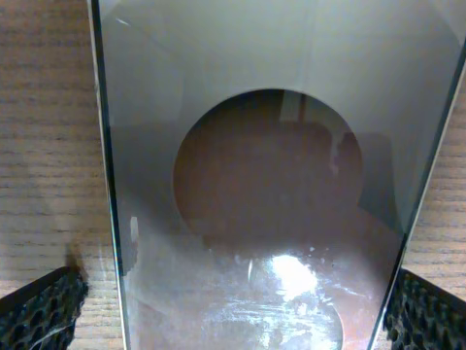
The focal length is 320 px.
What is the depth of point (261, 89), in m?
0.07
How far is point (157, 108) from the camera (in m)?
0.07
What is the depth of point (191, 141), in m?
0.08
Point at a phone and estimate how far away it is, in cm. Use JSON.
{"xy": [276, 101], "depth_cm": 7.4}
